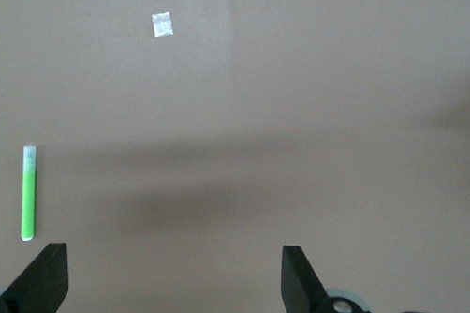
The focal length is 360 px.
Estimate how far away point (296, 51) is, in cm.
48.8
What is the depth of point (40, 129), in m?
0.489
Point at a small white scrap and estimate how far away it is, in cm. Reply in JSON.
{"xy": [164, 26], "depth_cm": 47.8}
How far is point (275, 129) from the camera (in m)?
0.500
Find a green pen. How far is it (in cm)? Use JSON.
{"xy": [28, 194], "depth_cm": 49.5}
